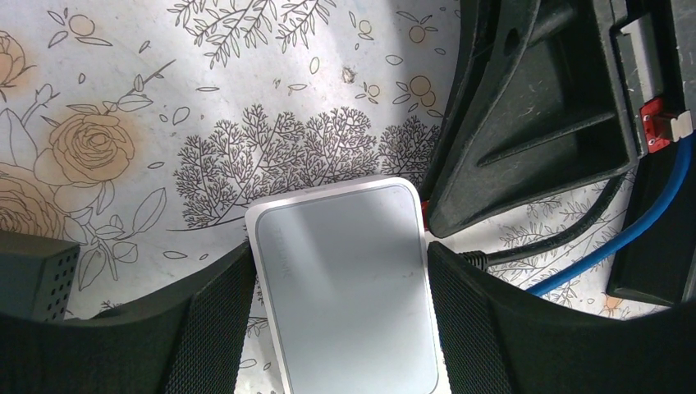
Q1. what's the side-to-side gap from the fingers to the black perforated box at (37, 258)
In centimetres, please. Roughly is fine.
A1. Best guess: 9cm to the left.

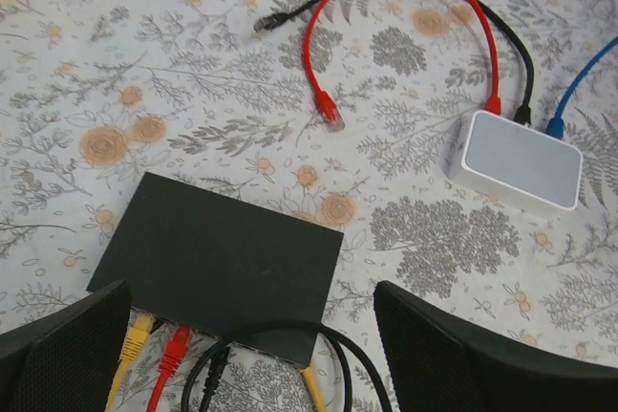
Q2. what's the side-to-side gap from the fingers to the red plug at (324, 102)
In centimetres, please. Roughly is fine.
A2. Best guess: 6cm to the right.

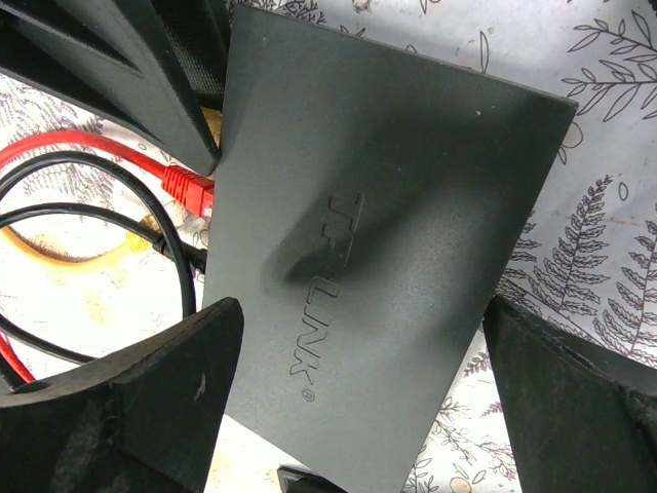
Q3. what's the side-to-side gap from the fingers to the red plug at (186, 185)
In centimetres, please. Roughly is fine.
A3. Best guess: 7cm to the left.

